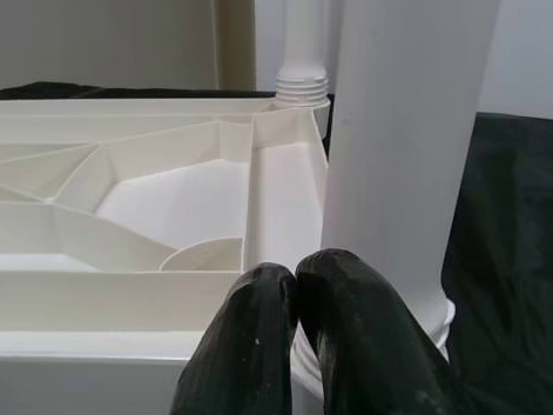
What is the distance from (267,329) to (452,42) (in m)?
0.078

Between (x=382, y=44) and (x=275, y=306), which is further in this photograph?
(x=382, y=44)

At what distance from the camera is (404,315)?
7.1 cm

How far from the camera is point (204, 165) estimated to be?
34.4 centimetres

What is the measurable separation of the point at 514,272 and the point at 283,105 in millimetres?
196

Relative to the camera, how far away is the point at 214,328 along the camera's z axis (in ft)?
0.236

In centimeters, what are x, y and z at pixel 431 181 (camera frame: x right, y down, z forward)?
(3.8, -0.6, 12.0)

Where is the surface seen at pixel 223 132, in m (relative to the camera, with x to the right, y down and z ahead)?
(-0.038, -0.053, 0.343)

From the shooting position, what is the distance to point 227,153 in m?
0.347

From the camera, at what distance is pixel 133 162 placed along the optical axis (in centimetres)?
32.4

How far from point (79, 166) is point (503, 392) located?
251 mm

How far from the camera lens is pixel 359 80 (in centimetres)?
11.4

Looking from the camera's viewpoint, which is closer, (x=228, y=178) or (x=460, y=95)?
(x=460, y=95)

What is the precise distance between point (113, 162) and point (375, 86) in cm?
24.3

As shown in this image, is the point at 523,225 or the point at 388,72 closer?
the point at 388,72

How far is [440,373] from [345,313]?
0.052 ft

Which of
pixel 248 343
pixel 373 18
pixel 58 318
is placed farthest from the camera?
pixel 58 318

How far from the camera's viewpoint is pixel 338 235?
0.129 metres

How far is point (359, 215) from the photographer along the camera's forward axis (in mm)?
123

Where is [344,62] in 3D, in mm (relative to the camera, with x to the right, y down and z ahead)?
(16, -34, 116)

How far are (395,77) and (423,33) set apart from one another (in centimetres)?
1.0

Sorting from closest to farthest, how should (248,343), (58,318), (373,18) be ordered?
1. (248,343)
2. (373,18)
3. (58,318)

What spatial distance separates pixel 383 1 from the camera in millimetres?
106
